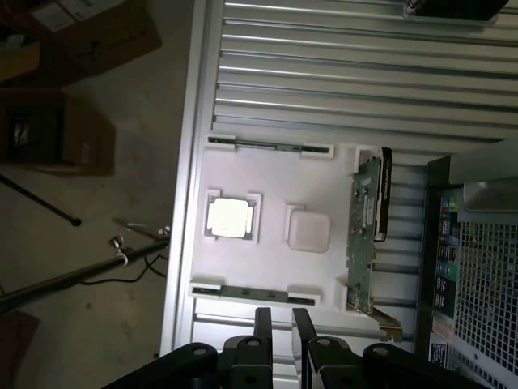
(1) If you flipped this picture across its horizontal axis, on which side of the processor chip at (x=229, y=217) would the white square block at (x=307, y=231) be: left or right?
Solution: Right.
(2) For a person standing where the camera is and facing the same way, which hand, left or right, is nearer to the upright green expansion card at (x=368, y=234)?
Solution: Right.
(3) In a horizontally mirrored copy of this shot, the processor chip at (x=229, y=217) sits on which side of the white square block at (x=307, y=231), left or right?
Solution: Right.
